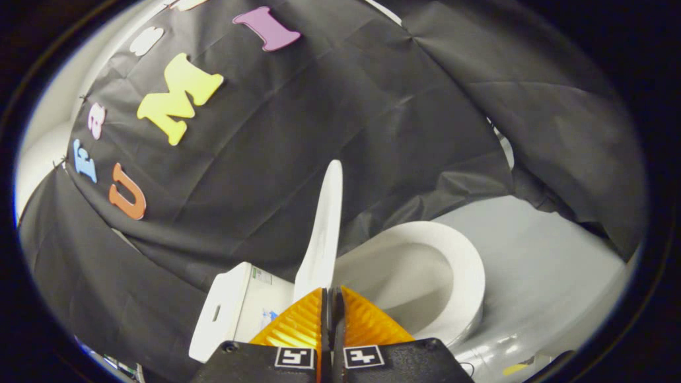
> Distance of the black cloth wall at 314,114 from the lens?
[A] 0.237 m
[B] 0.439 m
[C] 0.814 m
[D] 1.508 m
C
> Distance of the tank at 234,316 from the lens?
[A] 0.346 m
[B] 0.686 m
A
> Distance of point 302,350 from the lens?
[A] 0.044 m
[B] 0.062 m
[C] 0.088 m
B
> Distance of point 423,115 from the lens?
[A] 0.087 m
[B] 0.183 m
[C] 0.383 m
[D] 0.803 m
D
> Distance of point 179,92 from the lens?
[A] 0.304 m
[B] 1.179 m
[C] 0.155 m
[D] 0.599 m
D
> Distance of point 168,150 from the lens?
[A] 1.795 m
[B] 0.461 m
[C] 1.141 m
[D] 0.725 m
D
